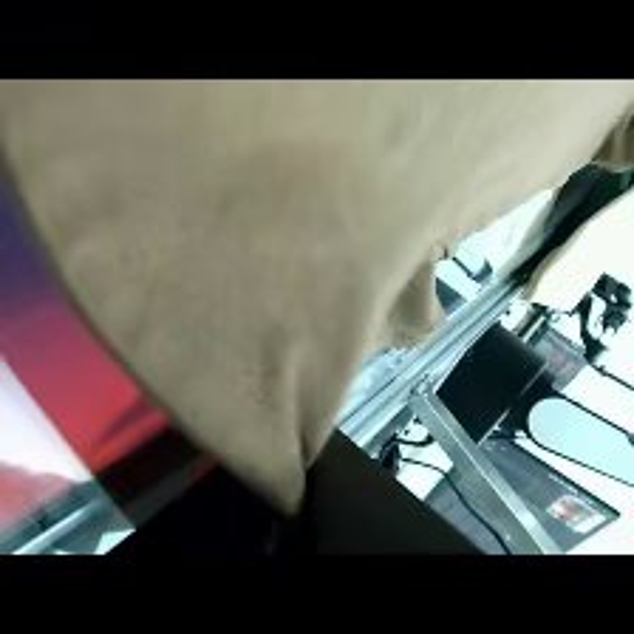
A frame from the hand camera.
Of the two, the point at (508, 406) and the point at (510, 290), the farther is the point at (510, 290).
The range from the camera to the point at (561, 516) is 66.3 inches.
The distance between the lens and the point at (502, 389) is 27.8 inches.
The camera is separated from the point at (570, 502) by 65.5 inches.
